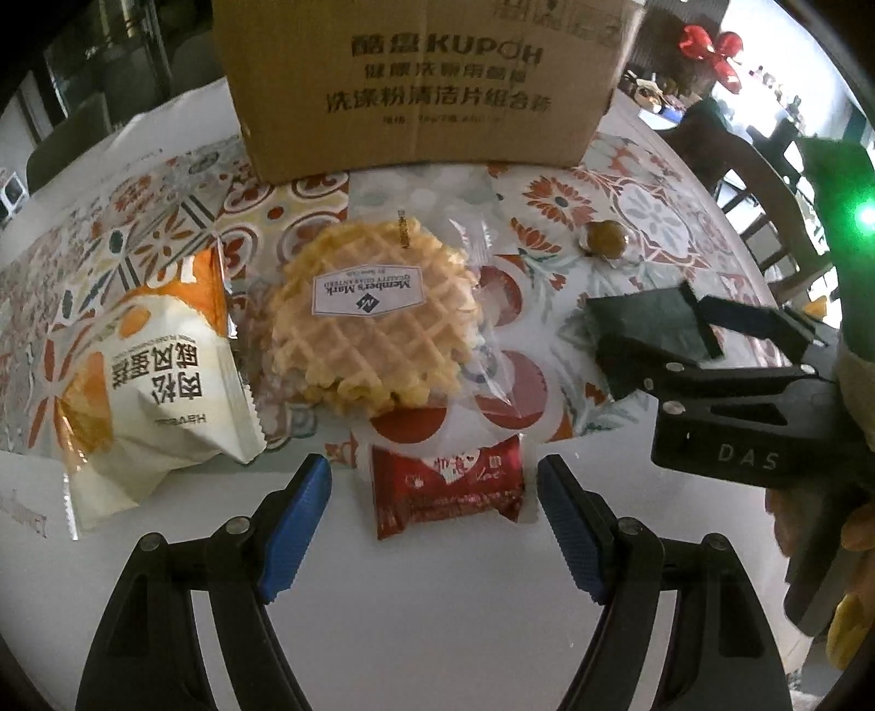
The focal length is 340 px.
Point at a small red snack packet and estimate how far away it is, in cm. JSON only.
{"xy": [445, 489], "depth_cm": 10.5}
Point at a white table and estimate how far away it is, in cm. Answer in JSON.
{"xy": [438, 613], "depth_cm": 10.3}
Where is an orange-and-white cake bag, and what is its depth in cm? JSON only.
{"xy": [148, 383], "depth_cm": 7.8}
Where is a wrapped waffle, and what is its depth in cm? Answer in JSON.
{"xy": [372, 315], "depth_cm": 11.7}
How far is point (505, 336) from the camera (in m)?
0.148
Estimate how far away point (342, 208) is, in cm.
17.2
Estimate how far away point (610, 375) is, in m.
0.143
